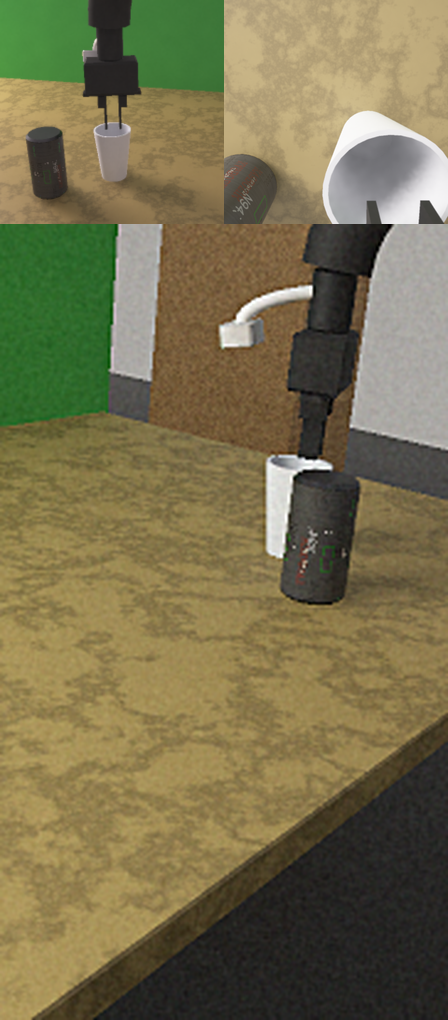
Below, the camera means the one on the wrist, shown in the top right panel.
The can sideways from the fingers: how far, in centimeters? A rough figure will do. left by 11
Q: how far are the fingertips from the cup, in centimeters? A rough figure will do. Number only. 8
